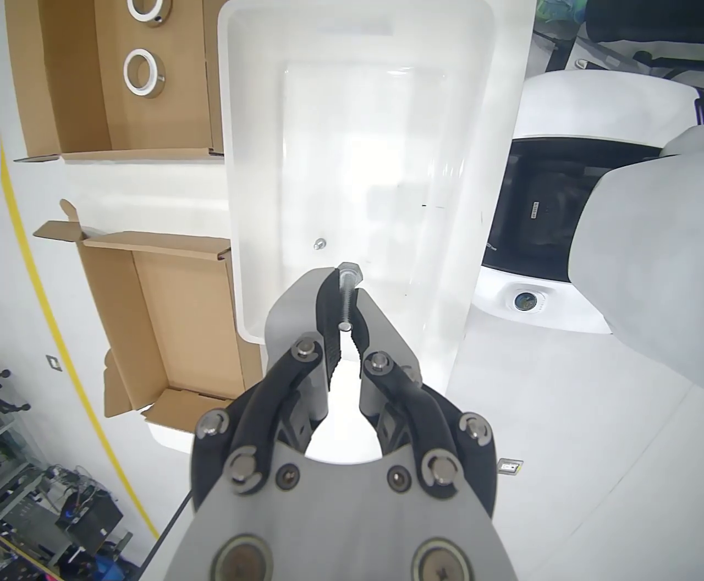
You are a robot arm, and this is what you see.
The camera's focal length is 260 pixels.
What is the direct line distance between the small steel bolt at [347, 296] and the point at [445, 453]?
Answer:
3.2 inches.
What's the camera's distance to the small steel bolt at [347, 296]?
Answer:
5.2 inches.
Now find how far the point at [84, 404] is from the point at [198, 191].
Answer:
100.7 inches.
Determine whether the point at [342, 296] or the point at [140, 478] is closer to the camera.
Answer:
The point at [342, 296].
